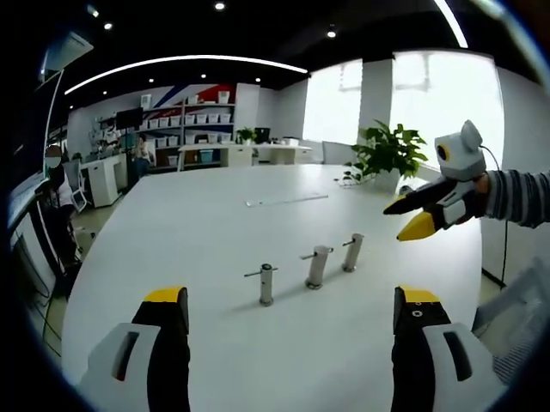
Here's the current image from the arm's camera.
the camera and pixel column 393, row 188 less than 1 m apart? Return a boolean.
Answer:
true
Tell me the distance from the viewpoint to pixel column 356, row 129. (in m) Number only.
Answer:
2.986
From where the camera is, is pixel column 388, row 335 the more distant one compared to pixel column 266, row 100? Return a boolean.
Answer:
false
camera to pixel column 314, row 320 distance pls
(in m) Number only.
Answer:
0.194
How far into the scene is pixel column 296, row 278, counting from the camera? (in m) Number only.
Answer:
0.265
